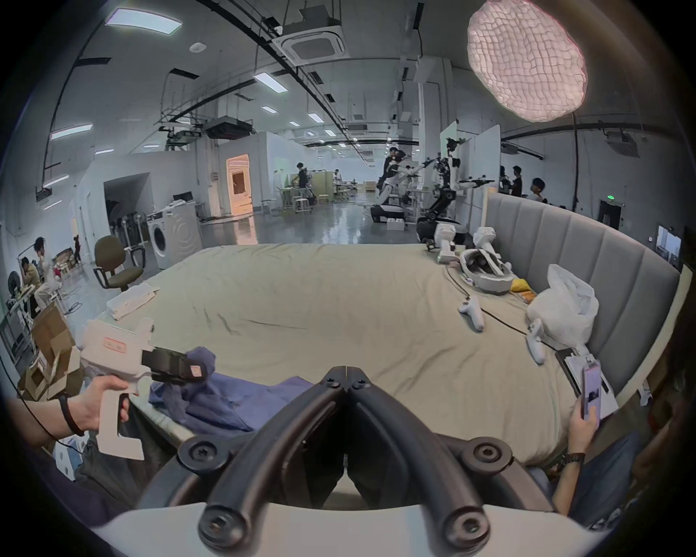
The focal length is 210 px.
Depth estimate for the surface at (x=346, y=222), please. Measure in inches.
Roughly 170.9 in.
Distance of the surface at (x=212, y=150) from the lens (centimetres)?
Roughly 555.9 cm.
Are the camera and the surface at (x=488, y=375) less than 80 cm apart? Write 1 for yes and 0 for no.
1
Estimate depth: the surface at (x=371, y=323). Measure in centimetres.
Roughly 54.0 cm.
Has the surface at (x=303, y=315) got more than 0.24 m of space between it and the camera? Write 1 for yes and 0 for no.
1
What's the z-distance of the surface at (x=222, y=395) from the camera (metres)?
Roughly 0.298 m.
